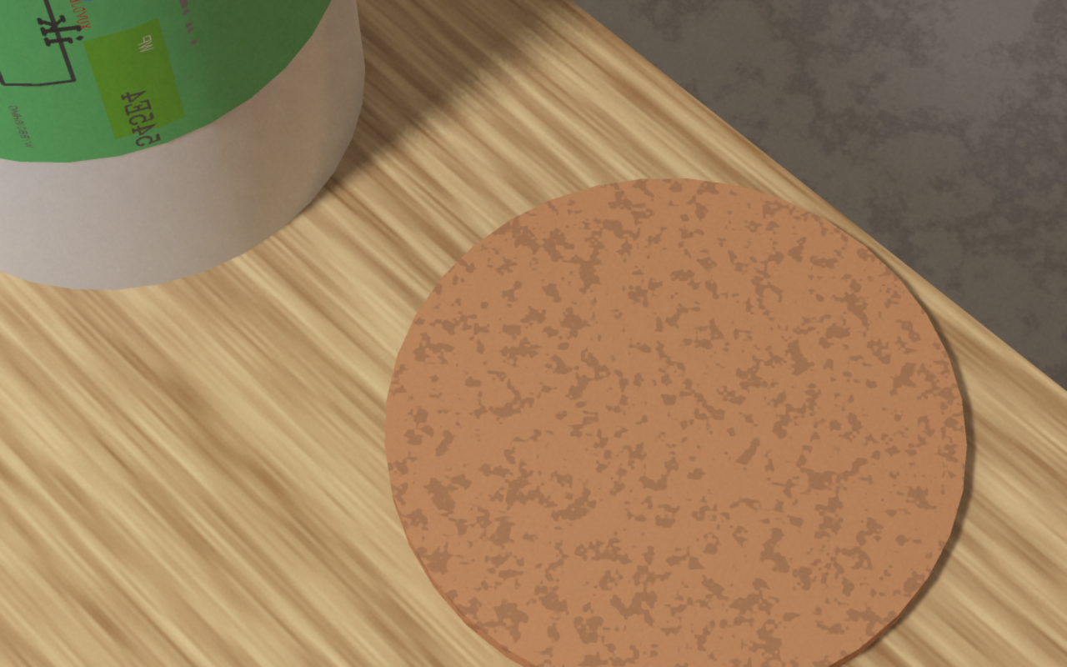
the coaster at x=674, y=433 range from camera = 33.2 cm
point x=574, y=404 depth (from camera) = 33.4 cm
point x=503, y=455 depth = 33.0 cm
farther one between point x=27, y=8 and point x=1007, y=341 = point x=1007, y=341
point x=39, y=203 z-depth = 32.6 cm
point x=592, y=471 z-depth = 32.8 cm
